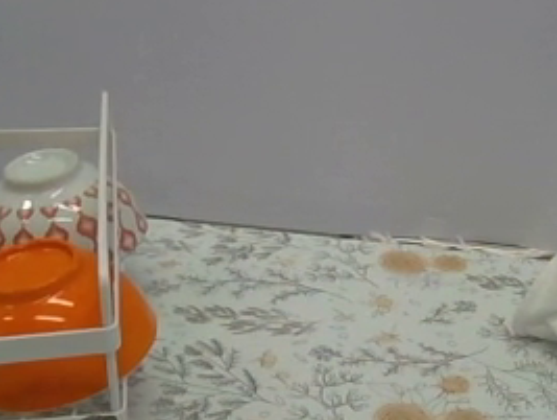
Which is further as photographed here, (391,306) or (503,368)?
(391,306)

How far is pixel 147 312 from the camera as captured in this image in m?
0.48

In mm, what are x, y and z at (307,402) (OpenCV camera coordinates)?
(19, 124, 522)

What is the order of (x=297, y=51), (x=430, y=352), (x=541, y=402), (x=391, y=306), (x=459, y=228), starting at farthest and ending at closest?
1. (x=459, y=228)
2. (x=297, y=51)
3. (x=391, y=306)
4. (x=430, y=352)
5. (x=541, y=402)

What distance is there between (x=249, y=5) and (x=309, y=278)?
0.22m

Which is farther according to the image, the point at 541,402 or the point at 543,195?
the point at 543,195

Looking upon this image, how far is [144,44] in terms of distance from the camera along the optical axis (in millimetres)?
712

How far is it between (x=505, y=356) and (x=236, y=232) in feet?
0.86

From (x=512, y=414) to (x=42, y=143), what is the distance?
39.2 cm

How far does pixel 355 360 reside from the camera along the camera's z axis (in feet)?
1.85

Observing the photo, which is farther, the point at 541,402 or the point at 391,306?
the point at 391,306

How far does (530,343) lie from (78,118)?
43.3 centimetres

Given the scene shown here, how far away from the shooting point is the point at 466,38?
0.67 metres

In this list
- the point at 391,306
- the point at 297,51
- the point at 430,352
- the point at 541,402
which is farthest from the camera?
the point at 297,51

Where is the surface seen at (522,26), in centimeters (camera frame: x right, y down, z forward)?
(19.3, -14.3, 65.4)

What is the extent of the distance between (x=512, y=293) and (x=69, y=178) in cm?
34.5

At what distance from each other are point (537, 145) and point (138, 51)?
0.34m

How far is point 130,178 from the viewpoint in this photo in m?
0.77

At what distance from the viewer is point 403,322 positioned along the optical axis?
60.6 centimetres

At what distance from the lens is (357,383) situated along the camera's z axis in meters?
0.54

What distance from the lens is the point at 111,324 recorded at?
16.14 inches

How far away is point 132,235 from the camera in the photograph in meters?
0.56

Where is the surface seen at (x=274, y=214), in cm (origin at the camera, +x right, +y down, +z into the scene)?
(-0.3, 0.5, 76.4)
